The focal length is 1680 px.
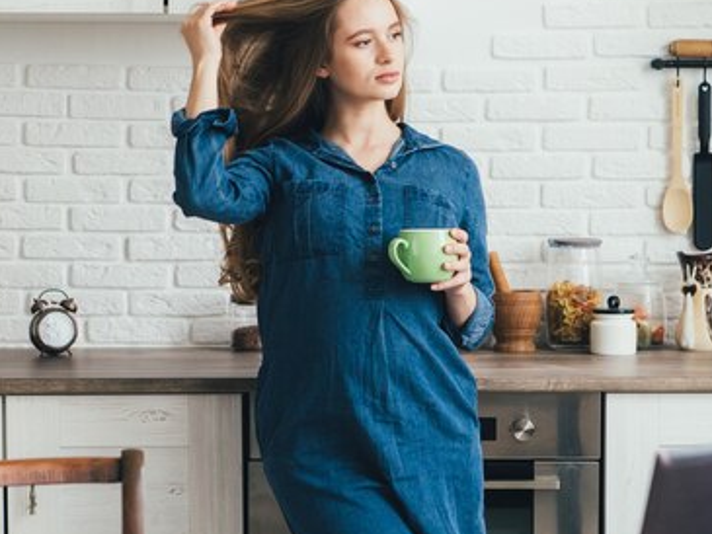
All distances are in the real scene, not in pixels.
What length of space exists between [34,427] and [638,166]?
1.68 meters

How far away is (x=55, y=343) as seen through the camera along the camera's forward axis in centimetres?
396

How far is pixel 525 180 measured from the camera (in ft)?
14.0

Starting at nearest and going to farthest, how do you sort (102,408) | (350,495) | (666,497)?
(666,497) → (350,495) → (102,408)

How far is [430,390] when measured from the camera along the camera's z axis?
9.73ft

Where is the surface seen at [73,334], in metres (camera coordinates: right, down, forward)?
(-0.67, 0.16, 3.97)

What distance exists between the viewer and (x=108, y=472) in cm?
230

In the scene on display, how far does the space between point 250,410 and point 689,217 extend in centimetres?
135

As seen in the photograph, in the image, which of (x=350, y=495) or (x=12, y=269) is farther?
(x=12, y=269)

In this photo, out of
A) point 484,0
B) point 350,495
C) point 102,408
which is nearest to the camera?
point 350,495

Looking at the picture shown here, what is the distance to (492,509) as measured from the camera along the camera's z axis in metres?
3.61

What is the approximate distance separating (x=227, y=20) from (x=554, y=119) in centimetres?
135

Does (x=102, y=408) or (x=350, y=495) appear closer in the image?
(x=350, y=495)

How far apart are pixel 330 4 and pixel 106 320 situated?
147 cm

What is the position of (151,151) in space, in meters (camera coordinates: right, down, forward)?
(-0.52, -0.29, 4.24)

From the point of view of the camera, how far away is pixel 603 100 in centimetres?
425

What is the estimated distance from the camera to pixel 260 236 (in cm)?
312

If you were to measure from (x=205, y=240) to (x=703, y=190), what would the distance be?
127cm

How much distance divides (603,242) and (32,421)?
5.08 feet

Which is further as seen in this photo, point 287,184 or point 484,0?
point 484,0

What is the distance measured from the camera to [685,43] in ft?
13.8

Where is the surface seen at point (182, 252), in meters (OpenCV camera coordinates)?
(-0.44, -0.04, 4.25)

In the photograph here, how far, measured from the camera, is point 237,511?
3584mm
